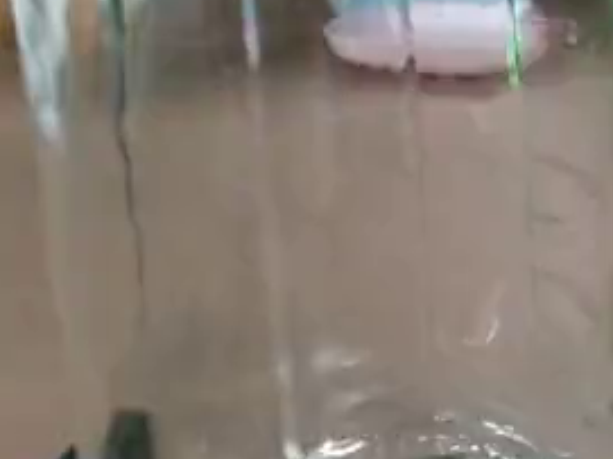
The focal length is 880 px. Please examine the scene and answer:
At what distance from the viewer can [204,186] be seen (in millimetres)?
154

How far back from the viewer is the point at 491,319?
0.476ft

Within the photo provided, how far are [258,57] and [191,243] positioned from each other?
0.111 feet

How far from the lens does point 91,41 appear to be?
156 mm

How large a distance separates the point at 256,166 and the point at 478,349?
0.158 feet

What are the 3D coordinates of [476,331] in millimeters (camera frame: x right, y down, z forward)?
(28, 17, 143)

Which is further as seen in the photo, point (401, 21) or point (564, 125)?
point (564, 125)

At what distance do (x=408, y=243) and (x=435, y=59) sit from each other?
0.131 feet

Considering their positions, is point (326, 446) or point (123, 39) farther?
point (123, 39)

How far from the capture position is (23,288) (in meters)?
0.284

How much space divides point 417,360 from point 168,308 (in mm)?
42

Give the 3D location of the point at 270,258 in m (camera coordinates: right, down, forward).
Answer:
(-0.005, 0.005, 0.147)

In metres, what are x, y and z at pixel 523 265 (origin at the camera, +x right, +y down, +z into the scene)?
(0.039, 0.007, 0.154)

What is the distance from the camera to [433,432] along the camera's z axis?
0.406 ft

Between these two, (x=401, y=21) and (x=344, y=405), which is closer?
(x=344, y=405)

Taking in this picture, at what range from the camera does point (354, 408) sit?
0.132m

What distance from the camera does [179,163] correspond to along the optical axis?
0.514 feet

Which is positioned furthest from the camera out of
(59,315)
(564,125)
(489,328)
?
(59,315)

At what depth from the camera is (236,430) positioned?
0.431 feet

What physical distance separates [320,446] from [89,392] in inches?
2.97

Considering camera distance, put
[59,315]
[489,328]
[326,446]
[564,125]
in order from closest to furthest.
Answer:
[326,446]
[489,328]
[564,125]
[59,315]

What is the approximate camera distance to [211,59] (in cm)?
15.4

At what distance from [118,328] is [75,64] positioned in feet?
0.154
